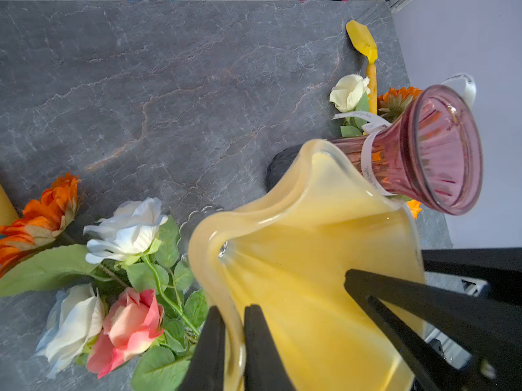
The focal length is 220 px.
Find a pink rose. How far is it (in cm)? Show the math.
Location: (132, 330)
Endpoints: (105, 317), (146, 349)
Size in pixels = √((146 - 105)² + (349 - 317)²) = 52 px
Real size ≈ 5.3 cm
Distance from the camera = focal length · real size / size in pixels = 220 · 5.3 / 52 = 22.4 cm
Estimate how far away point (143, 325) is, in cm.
21.9
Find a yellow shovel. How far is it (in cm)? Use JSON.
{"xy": [362, 41], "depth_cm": 43.8}
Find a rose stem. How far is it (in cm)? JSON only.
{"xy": [145, 257], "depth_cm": 25.1}
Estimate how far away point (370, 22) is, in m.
0.487
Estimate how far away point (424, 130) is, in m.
0.200
